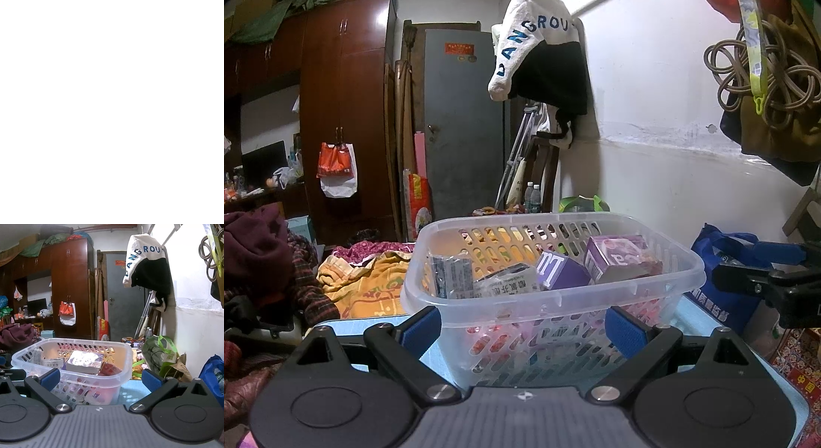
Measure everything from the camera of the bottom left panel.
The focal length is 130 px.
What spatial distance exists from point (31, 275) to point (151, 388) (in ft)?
10.800

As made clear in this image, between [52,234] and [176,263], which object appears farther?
[52,234]

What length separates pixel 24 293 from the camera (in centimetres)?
273.3

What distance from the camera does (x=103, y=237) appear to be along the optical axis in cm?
242.1

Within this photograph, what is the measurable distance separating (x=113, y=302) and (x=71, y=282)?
0.968 meters

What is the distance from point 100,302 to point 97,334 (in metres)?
0.680

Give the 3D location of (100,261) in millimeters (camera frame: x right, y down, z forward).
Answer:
(-241, -1699, 2572)

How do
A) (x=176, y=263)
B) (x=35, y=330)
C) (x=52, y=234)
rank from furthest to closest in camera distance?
(x=52, y=234)
(x=35, y=330)
(x=176, y=263)

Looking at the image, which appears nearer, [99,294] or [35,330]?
[35,330]

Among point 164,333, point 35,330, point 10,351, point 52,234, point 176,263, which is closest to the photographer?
point 10,351

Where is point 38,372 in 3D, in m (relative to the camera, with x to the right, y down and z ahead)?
(-0.144, 0.072, 0.217)

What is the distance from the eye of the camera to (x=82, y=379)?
199mm

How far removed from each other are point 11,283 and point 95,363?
11.404ft

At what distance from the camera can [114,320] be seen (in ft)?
8.853

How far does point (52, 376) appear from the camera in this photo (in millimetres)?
103

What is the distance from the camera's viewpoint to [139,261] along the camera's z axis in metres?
0.994

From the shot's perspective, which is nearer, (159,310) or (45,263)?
(159,310)

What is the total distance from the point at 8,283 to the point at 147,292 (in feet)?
11.187

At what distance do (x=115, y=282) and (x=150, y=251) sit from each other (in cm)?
148.1

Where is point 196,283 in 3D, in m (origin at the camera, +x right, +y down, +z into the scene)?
(0.566, -0.346, 0.666)

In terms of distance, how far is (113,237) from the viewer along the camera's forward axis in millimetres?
2403

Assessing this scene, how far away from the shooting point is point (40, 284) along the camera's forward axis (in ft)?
9.009

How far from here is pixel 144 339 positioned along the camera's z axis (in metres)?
1.693
